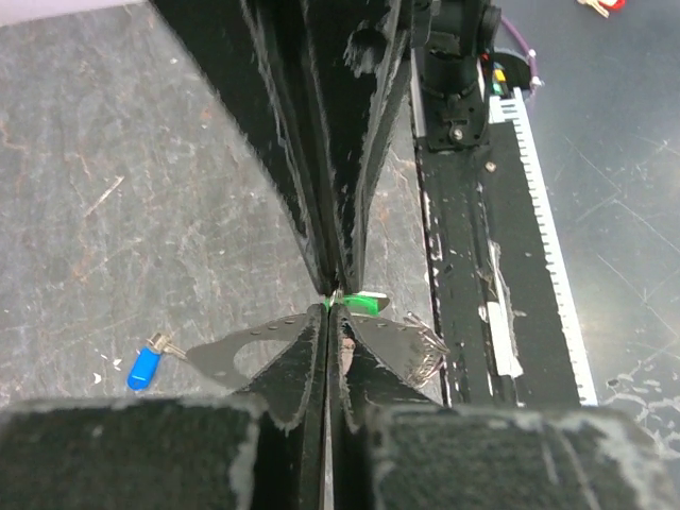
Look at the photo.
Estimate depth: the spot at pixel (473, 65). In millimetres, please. I'd estimate 520mm.
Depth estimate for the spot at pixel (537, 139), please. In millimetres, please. 520mm from the camera.
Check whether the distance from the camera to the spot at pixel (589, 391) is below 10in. no
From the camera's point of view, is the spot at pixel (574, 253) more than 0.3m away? yes
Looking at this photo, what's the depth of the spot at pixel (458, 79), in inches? About 20.6in.
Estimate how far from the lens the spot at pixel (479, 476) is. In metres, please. Roughly 0.030m.
